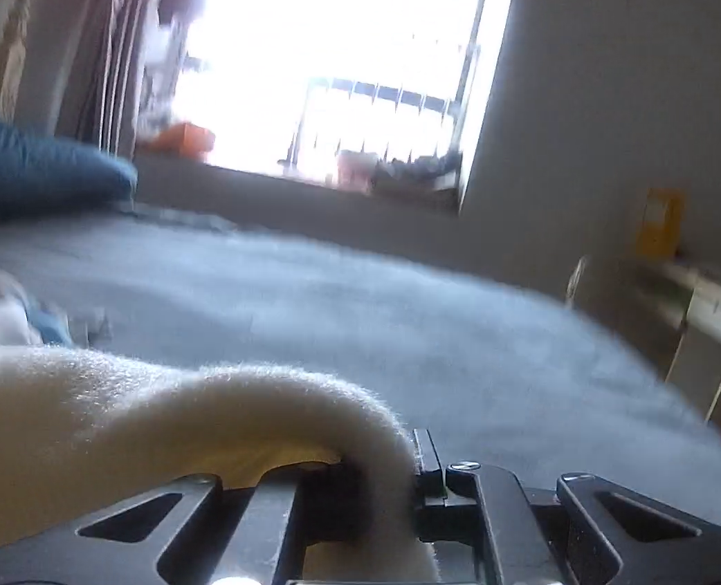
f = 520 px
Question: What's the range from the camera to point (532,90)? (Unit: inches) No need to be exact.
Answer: 68

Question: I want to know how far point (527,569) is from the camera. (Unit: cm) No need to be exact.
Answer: 6

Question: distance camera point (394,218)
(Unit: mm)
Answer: 1894

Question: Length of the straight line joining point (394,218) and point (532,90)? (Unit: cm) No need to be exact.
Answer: 71

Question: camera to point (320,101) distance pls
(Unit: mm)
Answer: 2379

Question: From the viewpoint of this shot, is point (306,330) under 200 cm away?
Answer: yes

